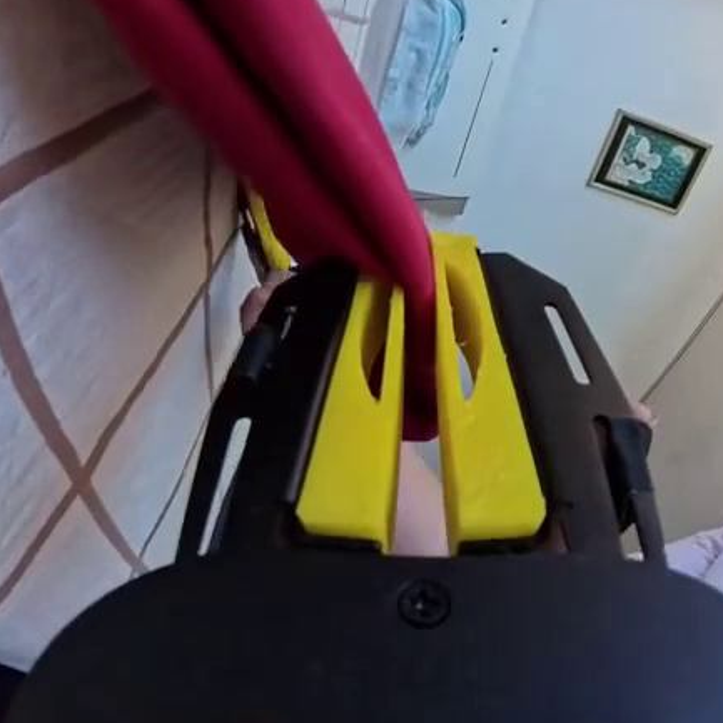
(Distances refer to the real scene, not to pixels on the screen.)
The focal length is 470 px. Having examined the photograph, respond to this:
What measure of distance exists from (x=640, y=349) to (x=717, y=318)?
60.1 centimetres

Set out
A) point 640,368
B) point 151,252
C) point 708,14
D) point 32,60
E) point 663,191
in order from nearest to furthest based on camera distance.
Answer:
point 32,60, point 151,252, point 708,14, point 663,191, point 640,368

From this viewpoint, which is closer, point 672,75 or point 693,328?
point 672,75

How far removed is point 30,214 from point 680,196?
9.520ft

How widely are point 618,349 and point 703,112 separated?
172.2 cm

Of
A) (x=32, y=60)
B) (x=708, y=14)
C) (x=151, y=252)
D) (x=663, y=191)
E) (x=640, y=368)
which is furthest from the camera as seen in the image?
(x=640, y=368)

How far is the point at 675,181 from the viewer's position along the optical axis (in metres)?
2.090

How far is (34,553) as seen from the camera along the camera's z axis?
23.6 centimetres

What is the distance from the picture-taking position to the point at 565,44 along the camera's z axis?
5.569ft

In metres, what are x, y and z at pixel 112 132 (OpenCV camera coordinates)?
(-0.123, -0.102, 0.189)

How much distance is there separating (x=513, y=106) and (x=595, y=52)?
1.629 ft

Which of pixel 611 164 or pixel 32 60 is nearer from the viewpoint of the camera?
pixel 32 60

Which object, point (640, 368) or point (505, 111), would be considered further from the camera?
point (640, 368)

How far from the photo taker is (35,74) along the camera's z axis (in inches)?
4.91

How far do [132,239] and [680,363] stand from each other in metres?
3.694

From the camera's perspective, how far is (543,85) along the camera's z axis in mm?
1871

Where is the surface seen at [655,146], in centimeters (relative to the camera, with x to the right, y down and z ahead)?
(156.6, -106.9, 197.4)

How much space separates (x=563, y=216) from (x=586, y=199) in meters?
0.165

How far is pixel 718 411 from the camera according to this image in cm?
255.0

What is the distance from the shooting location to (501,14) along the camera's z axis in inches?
63.58

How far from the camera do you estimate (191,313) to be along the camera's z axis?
15.81 inches

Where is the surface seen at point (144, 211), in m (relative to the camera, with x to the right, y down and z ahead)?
(-0.132, -0.083, 0.254)

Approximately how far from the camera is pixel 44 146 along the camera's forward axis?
14.9 centimetres
